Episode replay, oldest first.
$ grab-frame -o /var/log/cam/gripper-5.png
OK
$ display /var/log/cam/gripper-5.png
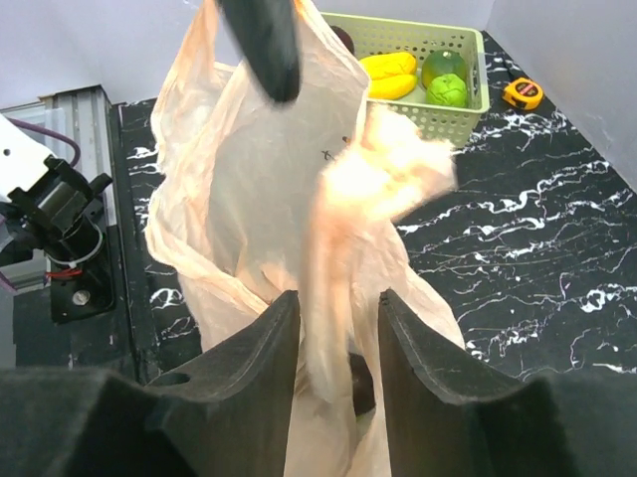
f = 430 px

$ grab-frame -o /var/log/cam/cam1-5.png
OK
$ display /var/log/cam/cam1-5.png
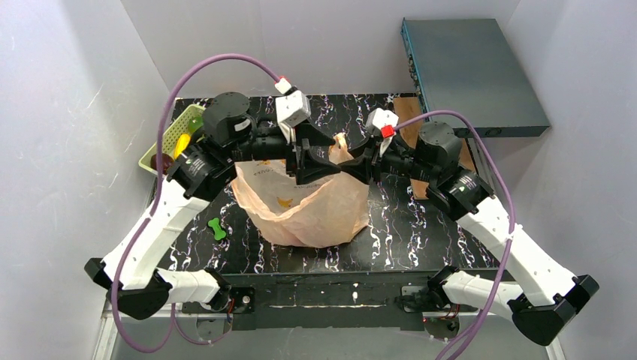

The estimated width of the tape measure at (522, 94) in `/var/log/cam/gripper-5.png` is 6 cm.
